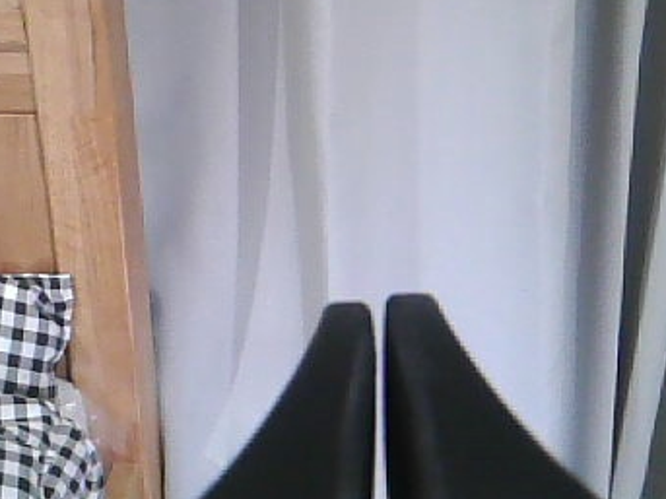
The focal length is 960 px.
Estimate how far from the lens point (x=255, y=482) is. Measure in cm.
From where the picture was taken, point (x=255, y=482) is about 8.3 centimetres away.
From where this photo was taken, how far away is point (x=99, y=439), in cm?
In this image, the depth of point (x=99, y=439) is roughly 84.2 centimetres.
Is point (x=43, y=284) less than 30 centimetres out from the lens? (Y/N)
N.
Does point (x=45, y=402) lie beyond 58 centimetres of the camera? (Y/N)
Y.
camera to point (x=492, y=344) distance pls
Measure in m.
In this image, the depth of point (x=492, y=344) is roughly 0.972 metres.
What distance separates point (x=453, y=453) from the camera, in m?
The distance between the lens and point (x=453, y=453) is 0.086 metres.
